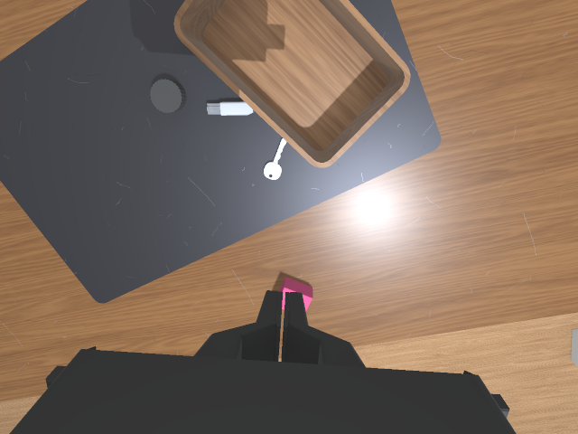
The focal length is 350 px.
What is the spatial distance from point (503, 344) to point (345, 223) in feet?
4.416

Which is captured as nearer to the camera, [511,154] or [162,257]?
[511,154]

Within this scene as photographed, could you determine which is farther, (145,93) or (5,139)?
(5,139)

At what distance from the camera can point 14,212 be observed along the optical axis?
0.458 metres

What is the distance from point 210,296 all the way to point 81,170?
0.231 metres

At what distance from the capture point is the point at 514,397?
1.493 m

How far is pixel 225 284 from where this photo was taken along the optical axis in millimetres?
479

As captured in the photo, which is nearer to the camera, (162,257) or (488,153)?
(488,153)

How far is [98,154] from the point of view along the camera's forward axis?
0.425 metres

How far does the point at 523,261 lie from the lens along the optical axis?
44.3cm

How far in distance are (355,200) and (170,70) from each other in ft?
0.851

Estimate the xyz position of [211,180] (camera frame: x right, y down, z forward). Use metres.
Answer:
(-0.095, -0.045, 0.428)

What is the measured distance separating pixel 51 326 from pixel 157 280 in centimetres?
19.3

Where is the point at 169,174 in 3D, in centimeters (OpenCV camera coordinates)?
(-14.7, -5.3, 42.9)

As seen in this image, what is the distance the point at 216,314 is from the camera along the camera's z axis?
49.6 centimetres

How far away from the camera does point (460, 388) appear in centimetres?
8.5

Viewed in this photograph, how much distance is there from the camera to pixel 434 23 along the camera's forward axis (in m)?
0.358
